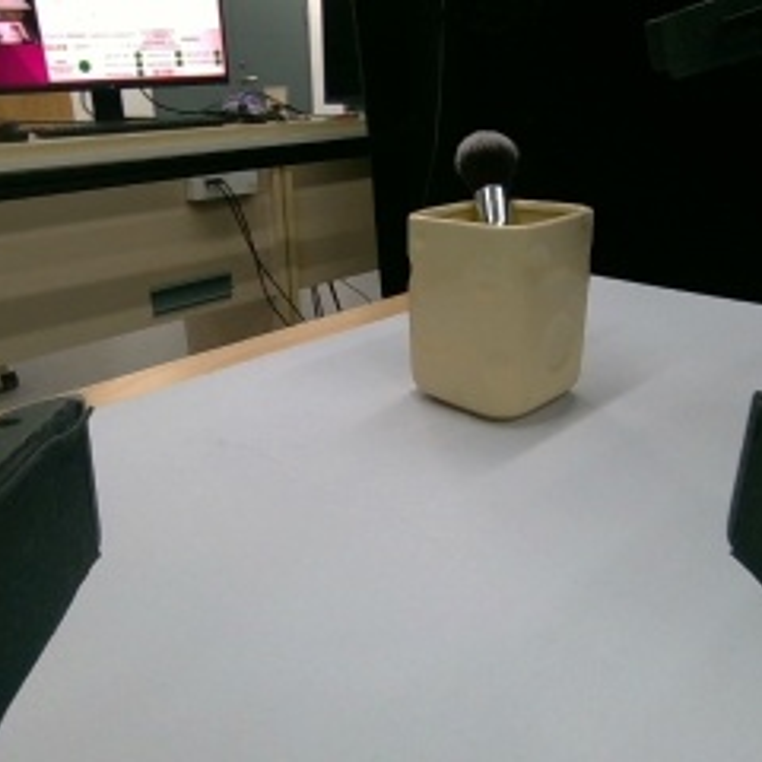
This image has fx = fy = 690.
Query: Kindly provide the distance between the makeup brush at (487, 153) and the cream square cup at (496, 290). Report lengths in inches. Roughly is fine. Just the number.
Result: 4
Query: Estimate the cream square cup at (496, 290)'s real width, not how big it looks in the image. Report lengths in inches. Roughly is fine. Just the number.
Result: 4
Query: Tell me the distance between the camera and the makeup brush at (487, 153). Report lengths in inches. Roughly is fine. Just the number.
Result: 16
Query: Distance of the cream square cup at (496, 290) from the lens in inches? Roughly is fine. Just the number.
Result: 14
